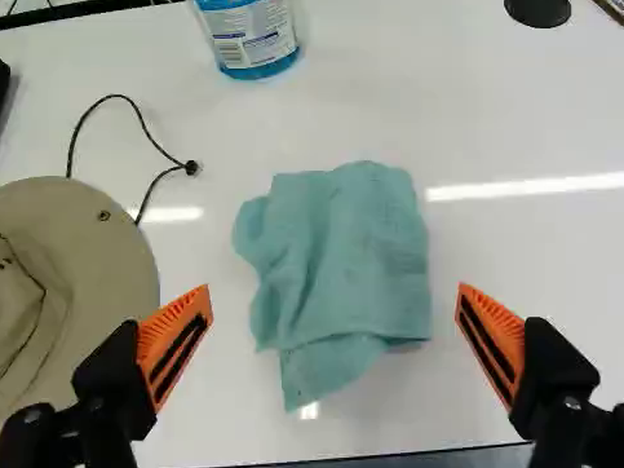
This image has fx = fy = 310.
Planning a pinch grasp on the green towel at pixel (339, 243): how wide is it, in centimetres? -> It measures about 16.9 cm.
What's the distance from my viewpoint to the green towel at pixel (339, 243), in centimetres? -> The camera is 27.8 cm from the green towel at pixel (339, 243).
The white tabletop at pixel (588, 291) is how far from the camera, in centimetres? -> It's about 29.3 cm away.
